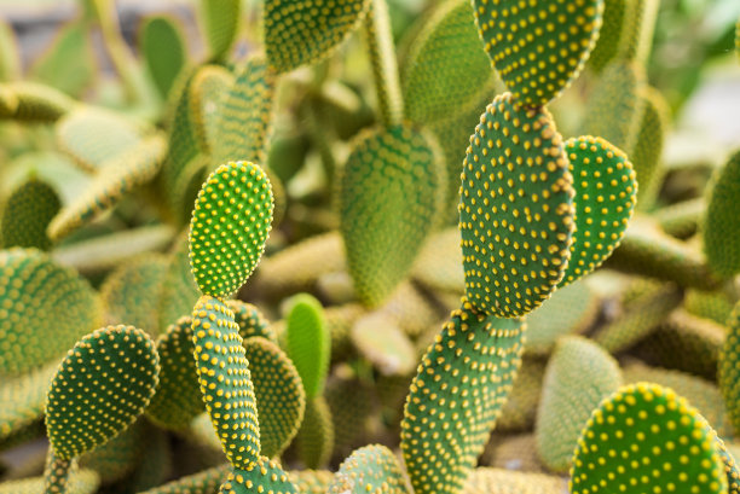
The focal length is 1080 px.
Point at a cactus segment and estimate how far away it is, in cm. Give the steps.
Location: (515, 209)
Edge pixels: (510, 96), (510, 315)
Size in pixels = 315 - 96 = 219 px
Real size ≈ 10.8 cm
Distance from the camera = focal length × real size / size in pixels = 1080 × 10.8 / 219 = 53.3 cm
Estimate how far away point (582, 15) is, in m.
0.469
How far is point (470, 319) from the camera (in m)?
0.590
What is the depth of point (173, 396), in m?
0.664
